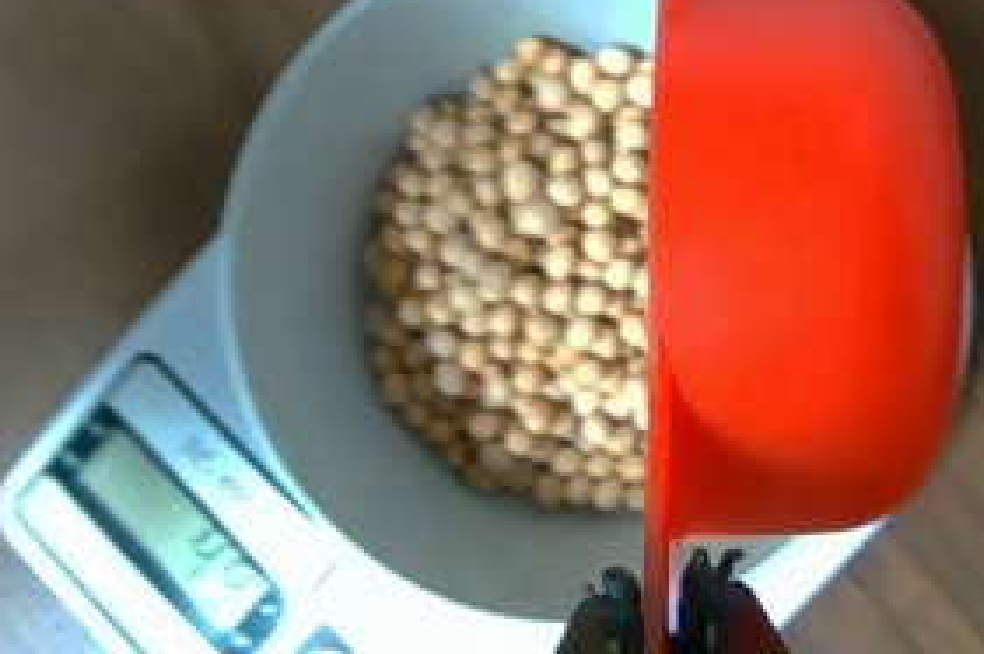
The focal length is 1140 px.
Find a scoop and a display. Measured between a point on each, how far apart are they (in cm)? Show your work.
Scoop: pixel (803, 313), depth ≈ 9.0 cm
Display: pixel (218, 585), depth ≈ 26.2 cm
Difference across the image ≈ 13.0 cm
Depth difference = 26.2 - 9.0 = 17.2 cm
Straight-line distance = √(difference across the image² + depth difference²) = √(13.0² + 17.2²) = 21.6 cm
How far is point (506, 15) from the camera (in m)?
0.215
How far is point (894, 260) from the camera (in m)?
0.092
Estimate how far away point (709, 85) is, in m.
0.095
